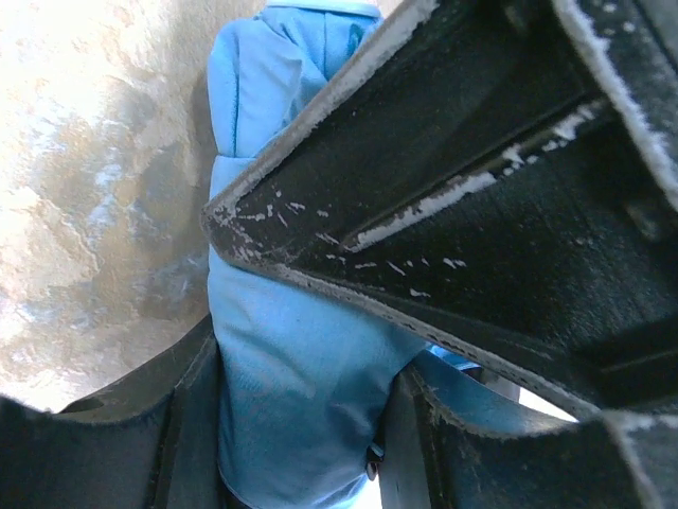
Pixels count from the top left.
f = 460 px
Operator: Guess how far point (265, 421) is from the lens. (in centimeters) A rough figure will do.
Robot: Looks like 11cm.
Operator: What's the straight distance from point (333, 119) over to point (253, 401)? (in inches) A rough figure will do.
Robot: Looks like 3in.
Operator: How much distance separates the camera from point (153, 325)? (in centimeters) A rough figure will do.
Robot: The camera is 14cm from point (153, 325).
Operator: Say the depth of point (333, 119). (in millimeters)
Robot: Roughly 75mm.
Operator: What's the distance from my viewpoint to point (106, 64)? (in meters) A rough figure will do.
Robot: Maybe 0.11m.
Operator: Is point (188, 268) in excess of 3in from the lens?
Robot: Yes.
